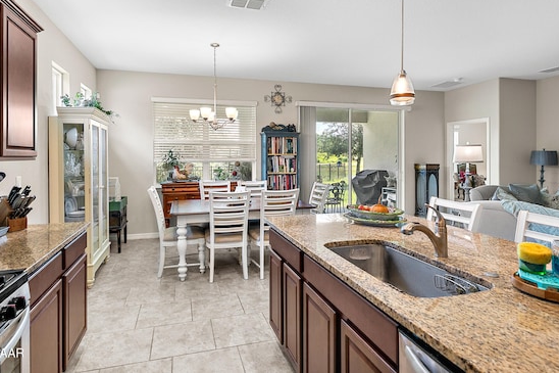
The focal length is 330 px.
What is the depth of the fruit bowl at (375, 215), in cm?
217.3
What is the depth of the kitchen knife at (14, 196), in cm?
213.1
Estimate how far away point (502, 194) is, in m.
4.14
